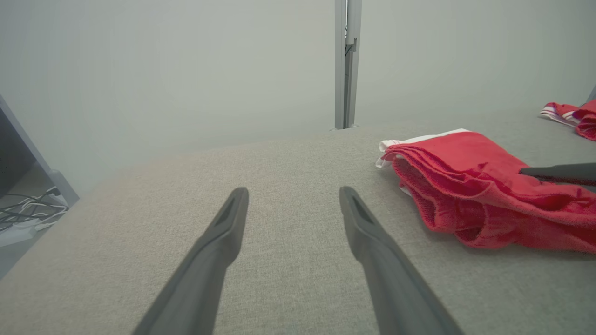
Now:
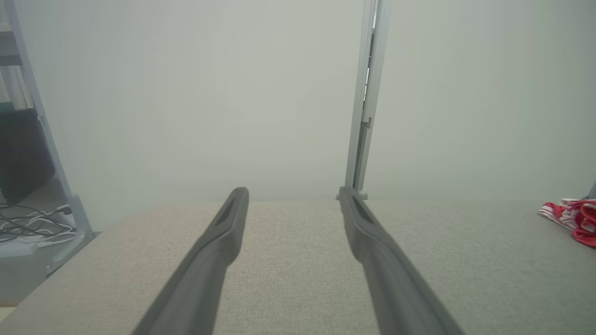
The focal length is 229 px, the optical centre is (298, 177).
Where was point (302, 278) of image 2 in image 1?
[293, 202]
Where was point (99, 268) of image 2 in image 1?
[79, 226]
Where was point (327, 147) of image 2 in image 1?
[311, 80]
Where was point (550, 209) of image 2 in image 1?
[552, 109]
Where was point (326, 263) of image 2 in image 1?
[317, 185]
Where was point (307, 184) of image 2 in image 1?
[295, 125]
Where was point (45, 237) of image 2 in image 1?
[41, 220]
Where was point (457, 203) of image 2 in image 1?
[453, 116]
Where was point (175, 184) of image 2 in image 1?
[156, 143]
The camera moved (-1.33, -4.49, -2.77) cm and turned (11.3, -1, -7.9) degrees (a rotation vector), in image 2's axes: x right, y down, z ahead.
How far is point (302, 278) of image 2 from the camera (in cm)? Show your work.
Same point in image 1: (293, 202)
Lens distortion: small
Corrected for the turn = (293, 202) rotated by (-11.3, 1, 7.9) degrees = (290, 248)
Parallax in y = 248 - 278 = -30 px
Pixels from centre = 248 - 177 = 71 px
Depth = (focal length × move down - pixels from centre × move ahead) / parallax = (229 × (-4.49) - 71 × (-2.77)) / (-30) = (-1028.21 - (-196.67)) / (-30) = -831.54 / (-30) = 27.7 cm
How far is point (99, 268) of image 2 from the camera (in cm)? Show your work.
Same point in image 1: (79, 226)
Lens distortion: too large to triangulate
Depth by eye ≈ 29.1 cm
